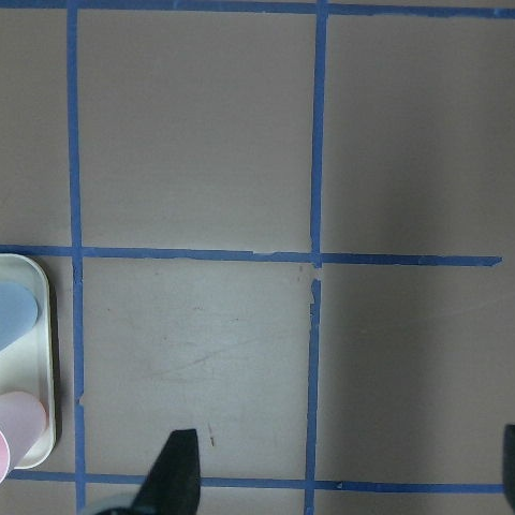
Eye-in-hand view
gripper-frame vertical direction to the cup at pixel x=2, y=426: Down
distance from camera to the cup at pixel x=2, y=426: 17.1 inches
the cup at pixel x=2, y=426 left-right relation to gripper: Left
